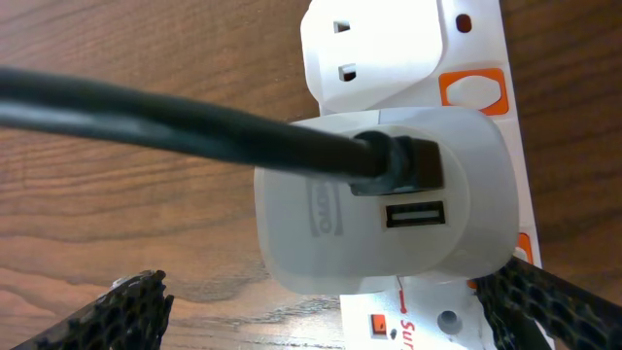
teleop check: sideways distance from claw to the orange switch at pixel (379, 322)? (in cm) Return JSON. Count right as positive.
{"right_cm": 2.5}
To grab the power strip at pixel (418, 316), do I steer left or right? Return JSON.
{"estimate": "right"}
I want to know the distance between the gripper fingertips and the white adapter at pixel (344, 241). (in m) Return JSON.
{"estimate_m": 0.026}
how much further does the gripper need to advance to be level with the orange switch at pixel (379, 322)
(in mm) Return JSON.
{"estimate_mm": 6}
